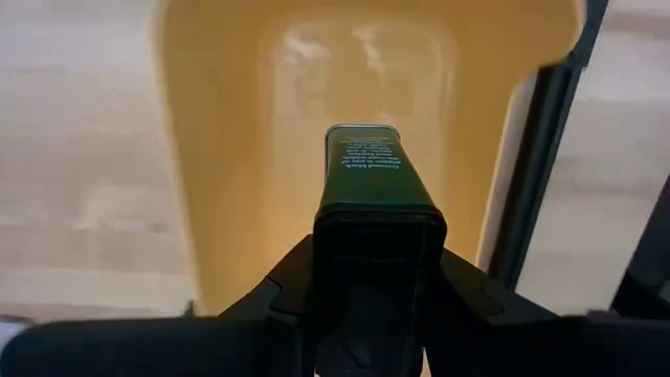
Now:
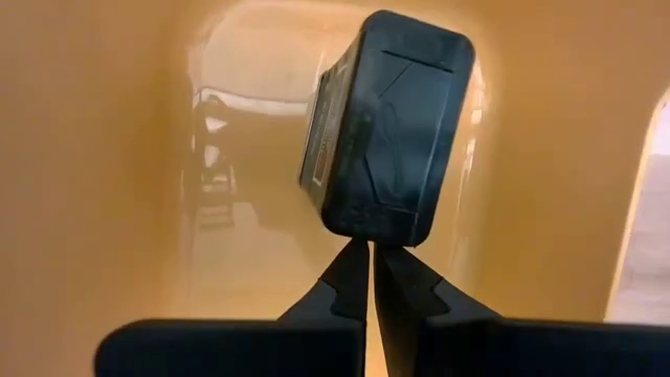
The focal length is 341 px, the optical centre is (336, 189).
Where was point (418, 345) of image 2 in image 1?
on the gripper
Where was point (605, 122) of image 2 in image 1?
[502, 99]
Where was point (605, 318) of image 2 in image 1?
[490, 210]
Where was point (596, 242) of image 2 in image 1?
[492, 169]
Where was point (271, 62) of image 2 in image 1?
[313, 58]
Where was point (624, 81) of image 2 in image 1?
[509, 77]
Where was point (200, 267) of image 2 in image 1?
[281, 179]
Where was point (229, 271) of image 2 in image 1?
[297, 182]
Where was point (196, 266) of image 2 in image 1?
[279, 179]
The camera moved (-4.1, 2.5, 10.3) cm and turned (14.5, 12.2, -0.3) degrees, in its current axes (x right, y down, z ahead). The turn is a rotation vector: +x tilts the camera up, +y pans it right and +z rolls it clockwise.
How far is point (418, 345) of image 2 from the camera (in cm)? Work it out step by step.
Same point in image 1: it moves with the camera, so can't triangulate
Depth ≈ 6.0 cm
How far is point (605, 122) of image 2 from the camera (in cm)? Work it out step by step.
Same point in image 1: (502, 99)
Lens distortion: small
With the camera's turn undone = (502, 99) rotated by (-14.5, -12.2, 0.3) degrees = (416, 191)
Disparity in x = 416 - 605 = -189 px
Pixels from centre = 416 - 336 = 80 px
Depth = (focal length × move right - pixels from centre × move ahead) / disparity = (341 × (-4.1) - 80 × 10.3) / (-189) = (-1398.1 - 824) / (-189) = -2222.1 / (-189) = 11.8 cm
